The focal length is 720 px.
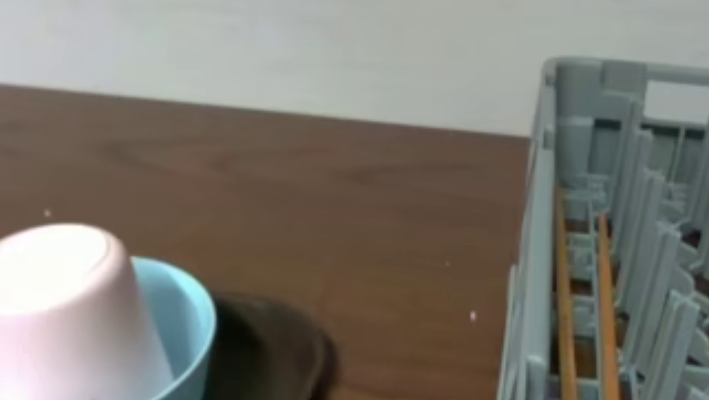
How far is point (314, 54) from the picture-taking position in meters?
0.62

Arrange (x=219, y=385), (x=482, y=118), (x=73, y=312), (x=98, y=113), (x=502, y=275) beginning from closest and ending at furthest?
(x=73, y=312), (x=219, y=385), (x=502, y=275), (x=482, y=118), (x=98, y=113)

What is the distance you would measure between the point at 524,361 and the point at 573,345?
0.467 ft

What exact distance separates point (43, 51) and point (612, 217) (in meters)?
0.53

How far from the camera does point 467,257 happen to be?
0.45 m

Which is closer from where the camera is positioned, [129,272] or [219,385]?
[129,272]

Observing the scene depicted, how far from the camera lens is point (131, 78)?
0.68m

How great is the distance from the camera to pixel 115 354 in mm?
278

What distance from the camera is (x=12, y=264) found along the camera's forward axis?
0.922 ft

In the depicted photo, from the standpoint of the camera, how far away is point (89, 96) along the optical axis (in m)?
0.69

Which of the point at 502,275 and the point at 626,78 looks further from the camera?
the point at 626,78

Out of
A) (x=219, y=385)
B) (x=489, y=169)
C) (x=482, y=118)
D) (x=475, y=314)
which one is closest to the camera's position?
(x=219, y=385)

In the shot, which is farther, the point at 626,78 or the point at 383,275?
the point at 626,78

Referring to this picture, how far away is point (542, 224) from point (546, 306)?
2.01 inches

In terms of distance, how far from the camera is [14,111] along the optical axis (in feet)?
2.15

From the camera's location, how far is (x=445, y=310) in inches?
15.63

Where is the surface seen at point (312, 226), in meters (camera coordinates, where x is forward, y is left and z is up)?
(0.481, 0.026, -0.018)

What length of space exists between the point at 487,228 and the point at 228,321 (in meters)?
0.18

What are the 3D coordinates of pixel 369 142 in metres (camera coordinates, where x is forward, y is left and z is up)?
(0.595, -0.015, 0.047)

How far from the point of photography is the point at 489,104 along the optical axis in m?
0.60

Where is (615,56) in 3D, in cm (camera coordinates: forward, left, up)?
(55.4, -20.8, 11.5)

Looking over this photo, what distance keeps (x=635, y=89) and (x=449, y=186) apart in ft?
0.48

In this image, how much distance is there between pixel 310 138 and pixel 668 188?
28.6 centimetres
